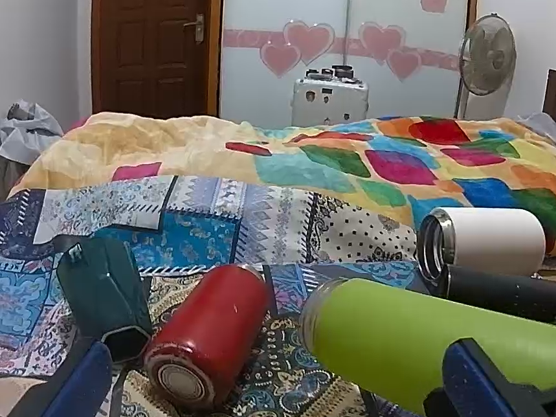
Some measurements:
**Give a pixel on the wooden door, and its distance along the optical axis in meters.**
<154, 4>, 2.325 m

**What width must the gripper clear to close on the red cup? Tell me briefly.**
That'd be about 0.059 m.

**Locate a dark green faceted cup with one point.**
<105, 300>

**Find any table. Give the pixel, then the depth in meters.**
I don't see the table anywhere in the frame.

